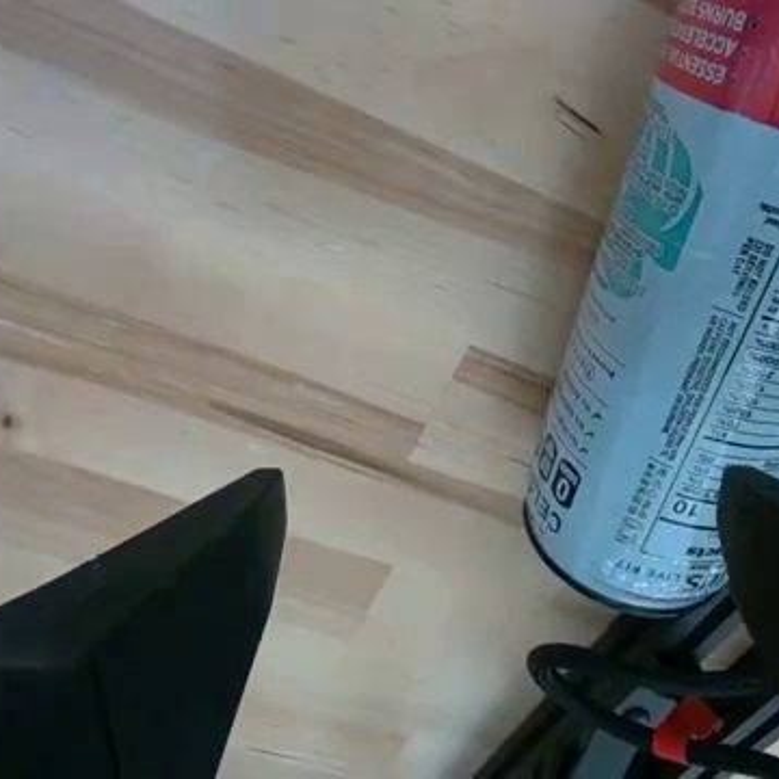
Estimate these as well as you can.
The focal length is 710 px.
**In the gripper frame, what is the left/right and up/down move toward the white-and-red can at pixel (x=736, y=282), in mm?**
right: 38 mm; up: 31 mm

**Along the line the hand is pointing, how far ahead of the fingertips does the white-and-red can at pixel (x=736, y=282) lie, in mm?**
approximately 25 mm

